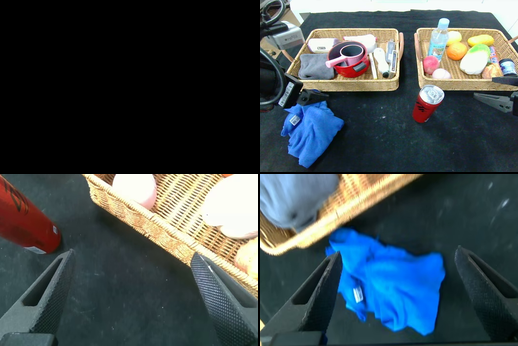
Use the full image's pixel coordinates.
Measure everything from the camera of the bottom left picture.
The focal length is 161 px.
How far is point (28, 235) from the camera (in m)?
0.193
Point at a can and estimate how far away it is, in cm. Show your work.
Location: (11, 216)
Edge pixels: (0, 236), (19, 192)
Size in the image = sqrt((19 - 0)**2 + (236 - 192)**2) = 48 px
Real size ~ 5.1 cm
Distance from the camera = focal length * real size / size in the image = 161 * 5.1 / 48 = 17.1 cm
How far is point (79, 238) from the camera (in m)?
0.261
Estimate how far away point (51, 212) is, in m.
0.275
